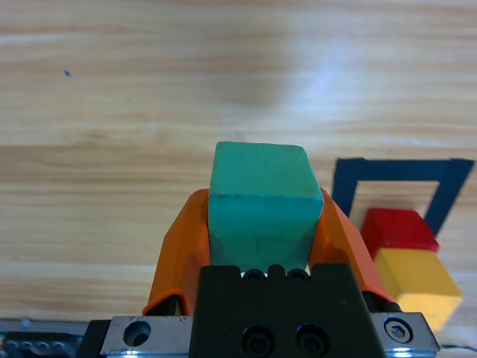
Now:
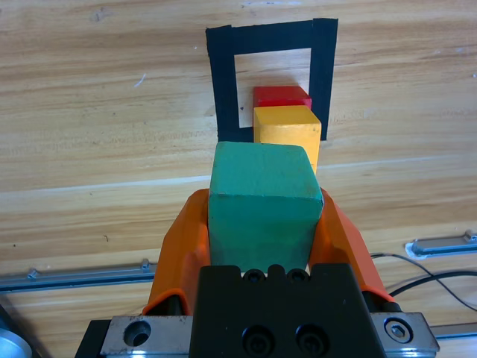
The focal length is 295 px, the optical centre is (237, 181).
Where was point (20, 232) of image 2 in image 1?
[109, 293]
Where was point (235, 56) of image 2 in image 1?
[359, 181]
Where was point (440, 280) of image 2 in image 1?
out of view
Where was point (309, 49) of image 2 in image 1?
[437, 182]
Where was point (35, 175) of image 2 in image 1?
[135, 254]
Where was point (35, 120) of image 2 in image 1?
[148, 214]
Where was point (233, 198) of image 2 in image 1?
moved
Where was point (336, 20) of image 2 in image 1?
[472, 161]
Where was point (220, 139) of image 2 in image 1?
hidden
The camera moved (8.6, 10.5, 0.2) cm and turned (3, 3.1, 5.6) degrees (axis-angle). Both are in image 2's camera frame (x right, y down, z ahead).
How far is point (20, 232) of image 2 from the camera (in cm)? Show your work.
Same point in image 1: (109, 293)
Lens distortion: small
Corrected for the turn = (109, 293) rotated by (-3, -3.1, -5.6) degrees = (99, 328)
Disparity in y = 328 - 232 = 96 px
Pixels from centre = 328 - 181 = 147 px
Depth = (focal length · move down - pixels from centre · move ahead) / disparity = (295 · 10.5 - 147 · 0.2) / 96 = (3097.5 - 29.4) / 96 = 3068.1 / 96 = 32.0 cm
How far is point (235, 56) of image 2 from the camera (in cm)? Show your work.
Same point in image 1: (359, 181)
Lens distortion: small
Corrected for the turn = (359, 181) rotated by (-3, -3.1, -5.6) degrees = (341, 185)
Disparity in y = 185 - 56 = 129 px
Pixels from centre = 185 - 181 = 4 px
Depth = (focal length · move down - pixels from centre · move ahead) / disparity = (295 · 10.5 - 4 · 0.2) / 129 = (3097.5 - 0.8) / 129 = 3096.7 / 129 = 24.0 cm
